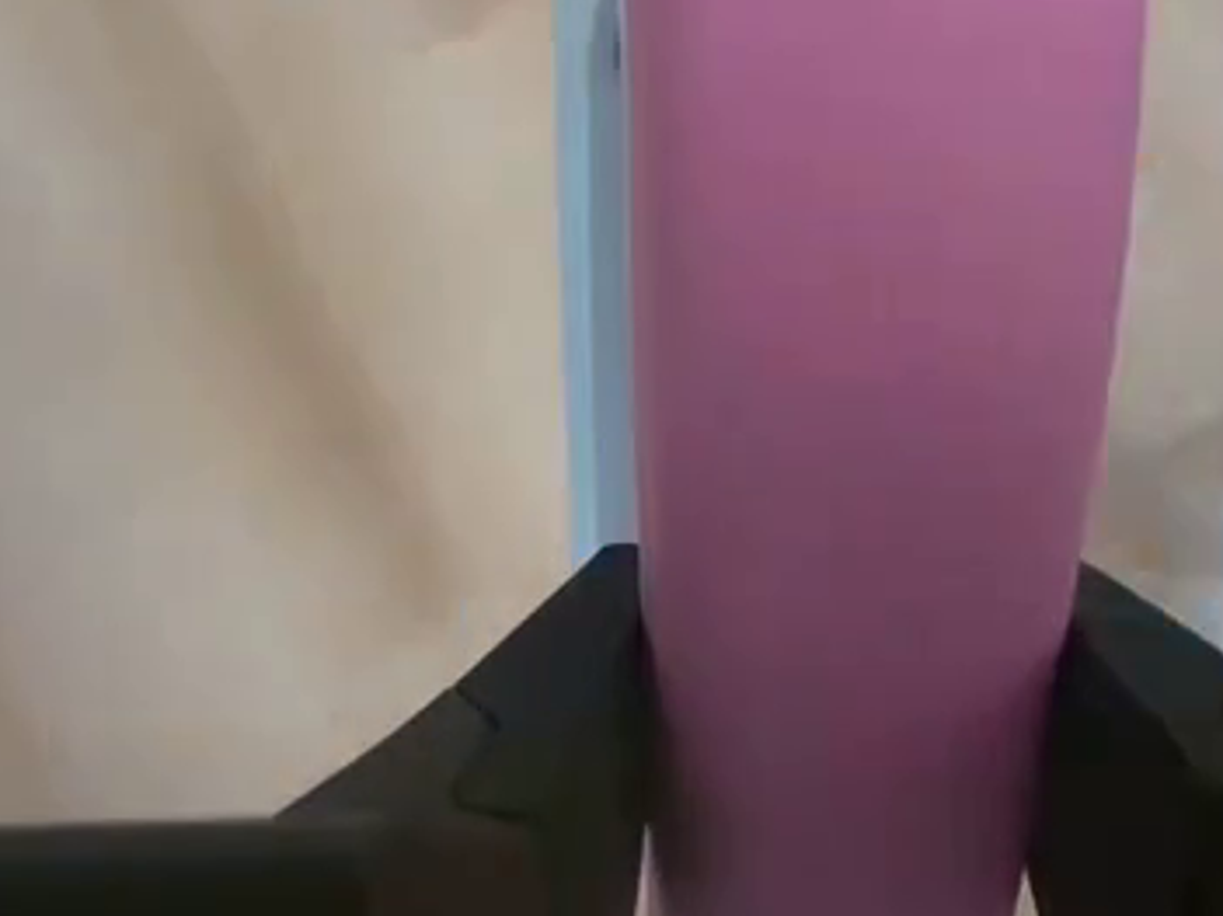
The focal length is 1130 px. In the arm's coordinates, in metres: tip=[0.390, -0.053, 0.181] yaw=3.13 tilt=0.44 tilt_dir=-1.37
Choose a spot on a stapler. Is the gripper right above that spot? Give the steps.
Stapler: pixel (876, 287)
Going straight down, the gripper lands at: (818, 590)
Error right in the picture: about 0.004 m
Error up in the picture: about 0.024 m
Picture right, in the arm's axes = (cos(yaw), sin(yaw)) = (cos(3.13), sin(3.13)) = (-1.000, 0.012)
Picture up, in the arm's axes = (-sin(yaw), cos(yaw)) = (-0.012, -1.000)
Move = error right * picture right + error up * picture up = 0.004 * (-1.000, 0.012) + 0.024 * (-0.012, -1.000) = (-0.004, -0.024) m
Goal = tip + move = (0.390, -0.053) + (-0.004, -0.024) = (0.386, -0.077) m
Length of the move = sqrt((-0.004)^2 + (-0.024)^2) = 0.024 m
Lined up (within 0.02 m)? 0.024 >= 0.02, so no
